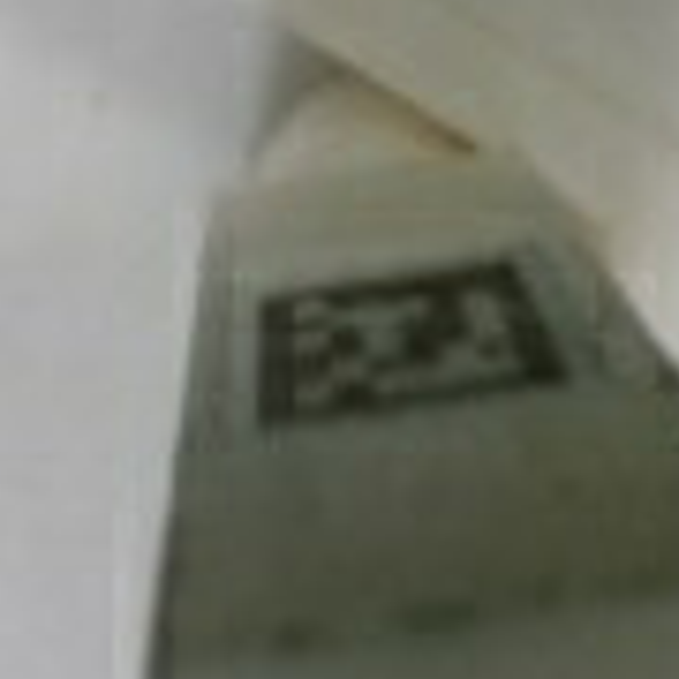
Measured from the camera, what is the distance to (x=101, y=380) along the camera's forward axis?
14.2cm

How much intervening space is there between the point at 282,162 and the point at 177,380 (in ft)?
0.07

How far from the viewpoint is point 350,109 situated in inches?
4.98

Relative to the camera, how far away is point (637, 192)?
0.375 ft

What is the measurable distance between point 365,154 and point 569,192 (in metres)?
0.02

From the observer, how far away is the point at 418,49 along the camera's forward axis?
4.40 inches

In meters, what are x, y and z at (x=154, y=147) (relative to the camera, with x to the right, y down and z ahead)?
(-0.021, -0.013, 0.138)

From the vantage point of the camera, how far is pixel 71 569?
0.15 m

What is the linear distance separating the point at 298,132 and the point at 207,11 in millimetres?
14

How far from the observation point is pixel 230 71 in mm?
136

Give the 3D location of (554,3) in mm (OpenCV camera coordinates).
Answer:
(20, -18, 111)

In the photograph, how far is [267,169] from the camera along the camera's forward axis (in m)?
0.13

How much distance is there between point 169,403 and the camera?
0.14m

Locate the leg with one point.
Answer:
(456, 539)
